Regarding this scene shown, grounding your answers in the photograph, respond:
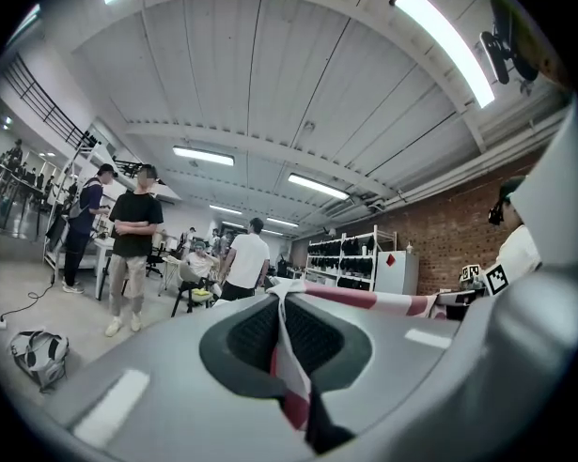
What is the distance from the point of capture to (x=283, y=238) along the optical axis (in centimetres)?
590.7

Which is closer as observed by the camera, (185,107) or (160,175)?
(185,107)

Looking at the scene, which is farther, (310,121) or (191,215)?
(191,215)

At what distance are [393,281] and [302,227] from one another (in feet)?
12.336

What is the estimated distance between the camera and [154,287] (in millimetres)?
2040

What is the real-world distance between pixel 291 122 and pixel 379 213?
113.91 inches

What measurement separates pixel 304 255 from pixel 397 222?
11.996ft

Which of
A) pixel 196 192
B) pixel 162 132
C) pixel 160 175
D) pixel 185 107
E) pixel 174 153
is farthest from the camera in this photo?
pixel 196 192

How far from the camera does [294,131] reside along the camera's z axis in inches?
71.58

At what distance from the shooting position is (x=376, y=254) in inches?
92.69

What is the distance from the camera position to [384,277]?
205.0 cm

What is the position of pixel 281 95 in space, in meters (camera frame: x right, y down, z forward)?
(-0.065, -1.603, 1.258)

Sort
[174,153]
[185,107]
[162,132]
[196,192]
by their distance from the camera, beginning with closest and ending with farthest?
1. [185,107]
2. [162,132]
3. [174,153]
4. [196,192]

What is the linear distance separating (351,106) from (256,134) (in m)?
1.445

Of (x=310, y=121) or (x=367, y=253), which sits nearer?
(x=310, y=121)

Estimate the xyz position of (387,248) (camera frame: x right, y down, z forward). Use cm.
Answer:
(211.0, 38.8, 271.0)

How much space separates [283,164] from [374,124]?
175.4 centimetres

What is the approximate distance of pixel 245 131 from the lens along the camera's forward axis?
1.884 m

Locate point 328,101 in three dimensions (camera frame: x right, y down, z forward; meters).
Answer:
(0.489, -1.508, 1.268)

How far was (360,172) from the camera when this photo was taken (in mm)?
2441

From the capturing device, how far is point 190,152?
1.894 m

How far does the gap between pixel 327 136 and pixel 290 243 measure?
15.421 ft

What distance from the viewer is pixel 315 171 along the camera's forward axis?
270.3 cm
